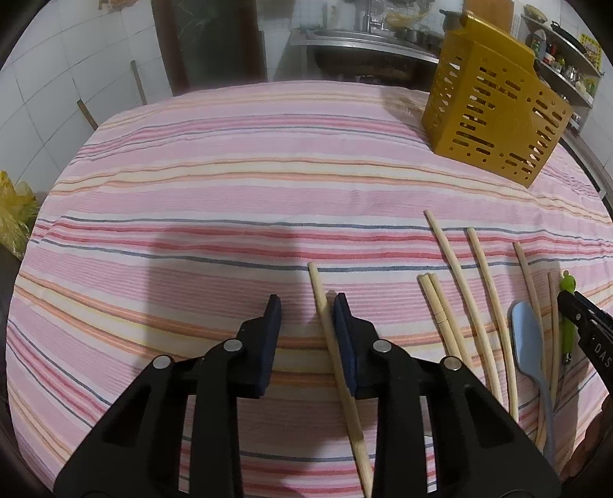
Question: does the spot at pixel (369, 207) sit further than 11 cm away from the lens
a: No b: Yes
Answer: b

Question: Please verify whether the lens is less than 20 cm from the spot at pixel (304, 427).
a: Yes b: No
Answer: a

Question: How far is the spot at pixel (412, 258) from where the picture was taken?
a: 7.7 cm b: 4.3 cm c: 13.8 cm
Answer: c

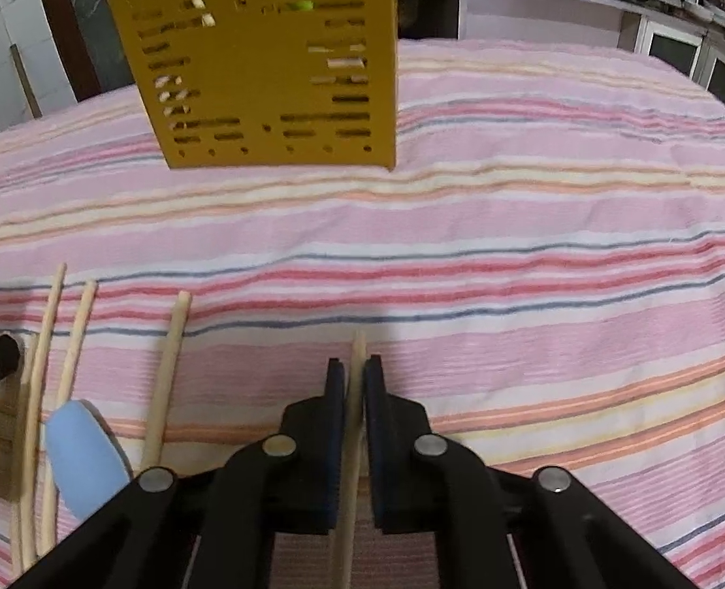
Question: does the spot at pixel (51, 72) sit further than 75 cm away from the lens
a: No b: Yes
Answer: b

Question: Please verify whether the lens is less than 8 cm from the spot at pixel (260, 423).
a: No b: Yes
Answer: a

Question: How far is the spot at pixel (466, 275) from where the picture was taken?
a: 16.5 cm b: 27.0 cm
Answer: a

